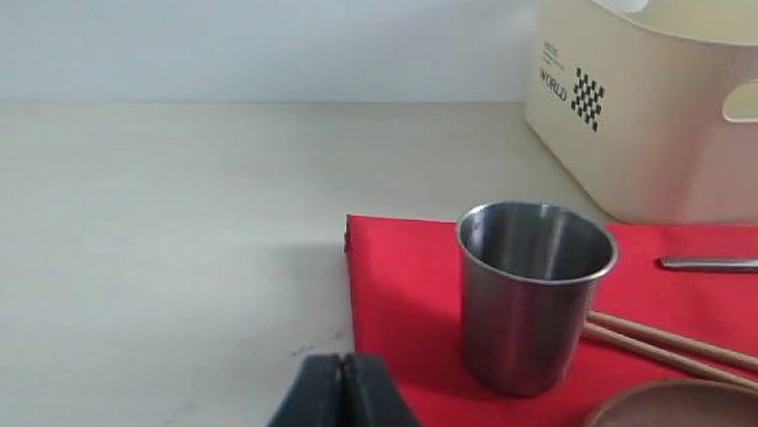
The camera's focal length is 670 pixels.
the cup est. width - 6.2 cm
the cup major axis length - 9.7 cm
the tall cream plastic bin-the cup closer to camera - the cup
